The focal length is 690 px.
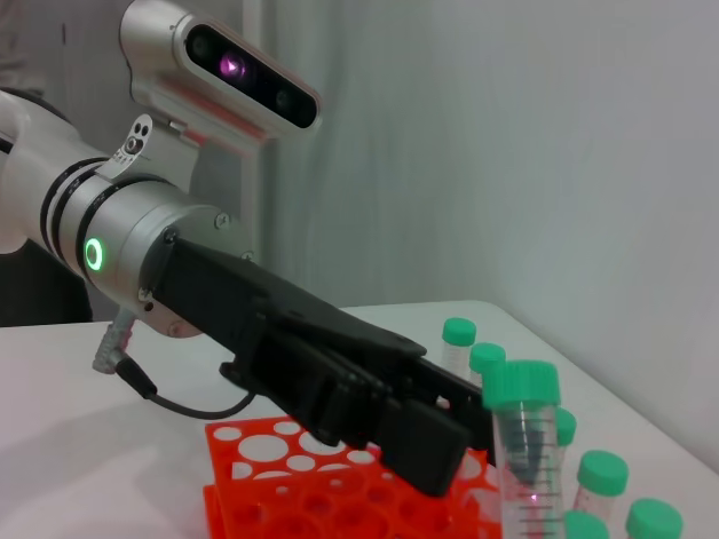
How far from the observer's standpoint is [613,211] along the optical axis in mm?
643

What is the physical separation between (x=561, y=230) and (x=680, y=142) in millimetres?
163

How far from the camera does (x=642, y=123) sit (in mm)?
603

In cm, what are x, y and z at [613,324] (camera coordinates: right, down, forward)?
(23.9, 5.2, 65.5)

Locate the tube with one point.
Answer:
[527,457]

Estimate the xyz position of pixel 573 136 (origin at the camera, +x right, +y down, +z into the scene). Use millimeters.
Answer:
(210, -130, 682)

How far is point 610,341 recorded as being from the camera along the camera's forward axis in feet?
2.158

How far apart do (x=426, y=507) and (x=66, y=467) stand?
0.248m

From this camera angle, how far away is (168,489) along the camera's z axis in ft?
1.543

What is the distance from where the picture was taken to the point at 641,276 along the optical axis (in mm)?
618

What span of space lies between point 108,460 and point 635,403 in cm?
45.2

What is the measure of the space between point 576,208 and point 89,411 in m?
0.477

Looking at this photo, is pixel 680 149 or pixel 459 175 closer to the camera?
pixel 680 149

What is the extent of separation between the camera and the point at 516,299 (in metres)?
0.782

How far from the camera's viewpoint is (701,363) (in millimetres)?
569

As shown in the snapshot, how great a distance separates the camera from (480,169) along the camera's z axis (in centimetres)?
82.8

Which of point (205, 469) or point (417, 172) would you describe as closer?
point (205, 469)
